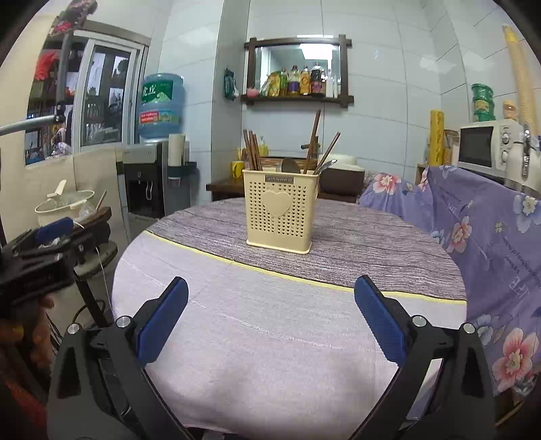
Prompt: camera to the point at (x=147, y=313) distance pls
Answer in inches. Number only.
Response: 2.7

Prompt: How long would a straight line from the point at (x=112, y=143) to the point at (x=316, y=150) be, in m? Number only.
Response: 1.317

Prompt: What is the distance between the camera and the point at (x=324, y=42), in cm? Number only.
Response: 102.9

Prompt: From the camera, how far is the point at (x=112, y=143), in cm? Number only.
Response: 93.8

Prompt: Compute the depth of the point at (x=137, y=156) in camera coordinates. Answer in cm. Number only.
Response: 92.8

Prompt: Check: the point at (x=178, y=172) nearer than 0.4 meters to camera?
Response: No

